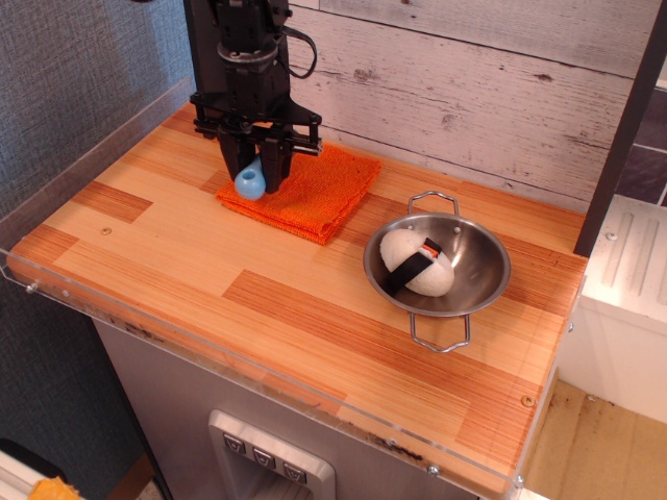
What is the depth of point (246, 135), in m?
0.472
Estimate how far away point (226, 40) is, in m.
0.418
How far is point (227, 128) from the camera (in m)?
0.465
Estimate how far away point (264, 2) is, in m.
0.406
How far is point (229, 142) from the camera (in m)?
0.469
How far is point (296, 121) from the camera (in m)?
0.445
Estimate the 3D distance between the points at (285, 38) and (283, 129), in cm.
6.5
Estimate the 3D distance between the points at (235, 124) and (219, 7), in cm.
9.2
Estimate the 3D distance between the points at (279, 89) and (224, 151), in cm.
6.3
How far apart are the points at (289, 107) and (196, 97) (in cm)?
7.1
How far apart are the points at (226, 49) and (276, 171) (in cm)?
9.4
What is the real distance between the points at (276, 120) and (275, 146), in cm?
1.9
